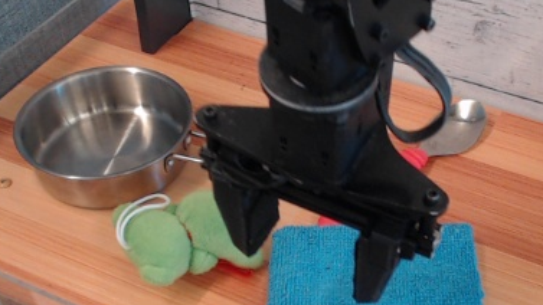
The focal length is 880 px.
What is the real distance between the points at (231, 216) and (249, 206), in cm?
0.9
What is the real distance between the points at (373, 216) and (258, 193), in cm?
5.4
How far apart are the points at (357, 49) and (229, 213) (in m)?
0.108
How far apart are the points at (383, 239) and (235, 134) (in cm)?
6.9
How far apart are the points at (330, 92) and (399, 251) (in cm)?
7.4
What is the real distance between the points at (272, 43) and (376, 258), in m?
0.094
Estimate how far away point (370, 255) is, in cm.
32.9
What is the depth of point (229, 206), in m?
0.348
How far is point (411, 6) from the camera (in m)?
0.271
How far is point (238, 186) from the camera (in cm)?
33.7
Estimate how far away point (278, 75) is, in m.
0.285
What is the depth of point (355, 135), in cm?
30.8
